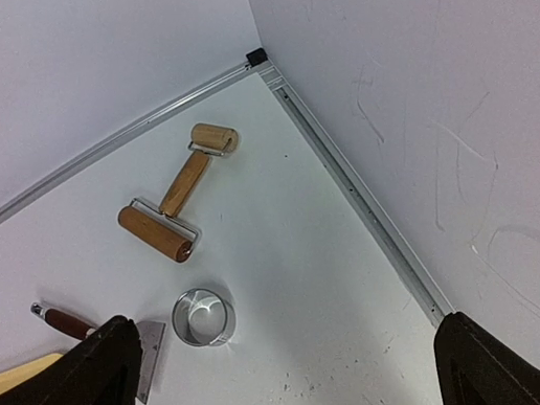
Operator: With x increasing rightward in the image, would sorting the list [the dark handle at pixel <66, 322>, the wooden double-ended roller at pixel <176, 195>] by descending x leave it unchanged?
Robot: no
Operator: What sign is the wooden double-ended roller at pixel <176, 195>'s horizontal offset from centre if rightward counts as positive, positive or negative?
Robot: negative
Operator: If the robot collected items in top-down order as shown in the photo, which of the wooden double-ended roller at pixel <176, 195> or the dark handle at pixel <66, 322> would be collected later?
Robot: the dark handle
